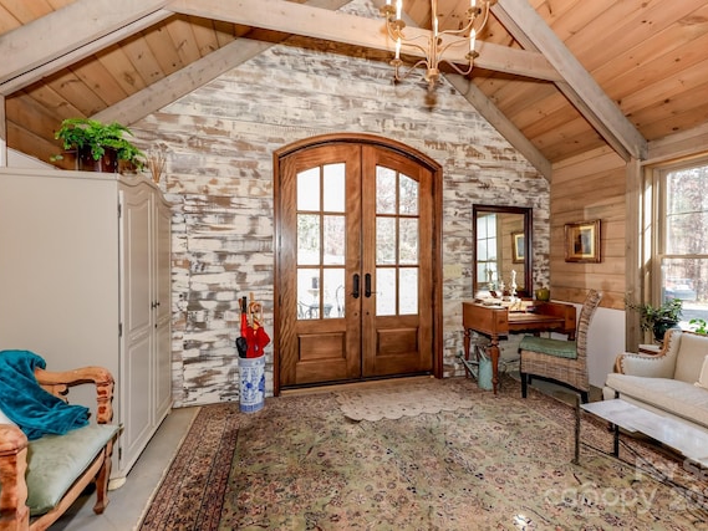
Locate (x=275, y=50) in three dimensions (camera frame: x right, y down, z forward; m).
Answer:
(-0.74, -2.04, 3.68)

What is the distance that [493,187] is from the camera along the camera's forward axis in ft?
14.4

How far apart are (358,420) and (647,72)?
3.65m

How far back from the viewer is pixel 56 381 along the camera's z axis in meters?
2.05

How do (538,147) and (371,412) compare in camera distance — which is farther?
(538,147)

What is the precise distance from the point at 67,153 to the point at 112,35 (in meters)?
1.08

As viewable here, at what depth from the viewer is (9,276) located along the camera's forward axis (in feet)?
6.98

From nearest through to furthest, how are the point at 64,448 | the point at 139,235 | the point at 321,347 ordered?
the point at 64,448 < the point at 139,235 < the point at 321,347

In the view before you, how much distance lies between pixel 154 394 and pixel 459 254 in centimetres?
316

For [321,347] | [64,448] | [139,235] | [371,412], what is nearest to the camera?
[64,448]

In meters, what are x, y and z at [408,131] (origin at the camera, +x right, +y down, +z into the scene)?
(0.59, -1.43, 4.09)

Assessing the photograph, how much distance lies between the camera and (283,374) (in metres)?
3.78

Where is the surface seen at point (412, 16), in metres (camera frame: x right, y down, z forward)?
(0.61, -2.59, 4.00)

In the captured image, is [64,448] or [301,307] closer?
[64,448]

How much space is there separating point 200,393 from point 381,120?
10.4 ft

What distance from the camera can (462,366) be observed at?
424 cm

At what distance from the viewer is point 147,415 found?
2705 mm

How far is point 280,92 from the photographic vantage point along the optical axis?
3702 millimetres

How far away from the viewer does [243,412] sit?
3.32 meters

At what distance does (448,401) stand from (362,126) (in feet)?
9.23

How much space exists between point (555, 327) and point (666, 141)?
6.52 feet

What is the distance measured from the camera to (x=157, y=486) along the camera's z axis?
228 centimetres
